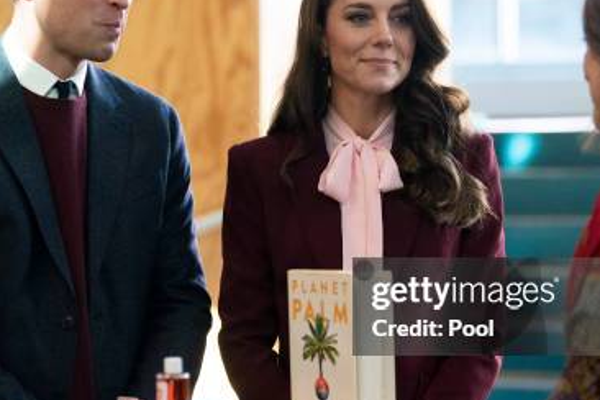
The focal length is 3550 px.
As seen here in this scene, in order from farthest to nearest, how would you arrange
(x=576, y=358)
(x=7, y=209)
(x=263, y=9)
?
1. (x=263, y=9)
2. (x=7, y=209)
3. (x=576, y=358)

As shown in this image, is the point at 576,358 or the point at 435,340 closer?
the point at 576,358

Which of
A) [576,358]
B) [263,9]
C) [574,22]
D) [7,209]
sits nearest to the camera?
[576,358]

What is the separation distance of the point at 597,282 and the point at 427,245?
1.63m

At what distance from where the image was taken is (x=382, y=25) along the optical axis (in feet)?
22.3

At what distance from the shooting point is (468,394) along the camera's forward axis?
21.0 feet

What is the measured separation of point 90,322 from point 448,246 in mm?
707

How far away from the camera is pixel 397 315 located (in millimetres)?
6366

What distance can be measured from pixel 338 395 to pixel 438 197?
0.91 meters

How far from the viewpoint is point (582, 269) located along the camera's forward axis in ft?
16.4

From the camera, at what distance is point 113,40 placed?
6.42 metres

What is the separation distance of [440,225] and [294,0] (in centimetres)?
625

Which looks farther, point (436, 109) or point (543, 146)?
point (543, 146)

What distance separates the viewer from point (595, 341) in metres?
4.98

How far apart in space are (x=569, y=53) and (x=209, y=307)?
474 inches

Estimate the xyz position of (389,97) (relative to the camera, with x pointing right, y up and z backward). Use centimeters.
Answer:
(17, 20, -691)

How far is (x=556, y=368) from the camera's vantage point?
39.1ft

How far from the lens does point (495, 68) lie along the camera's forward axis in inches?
683

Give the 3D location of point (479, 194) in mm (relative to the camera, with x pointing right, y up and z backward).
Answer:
(336, 11, -6656)

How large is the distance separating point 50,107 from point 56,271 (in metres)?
0.34

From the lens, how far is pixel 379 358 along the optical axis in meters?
5.78

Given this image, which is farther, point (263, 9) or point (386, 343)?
point (263, 9)

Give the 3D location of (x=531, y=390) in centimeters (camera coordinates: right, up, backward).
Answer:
(76, -63, -1165)
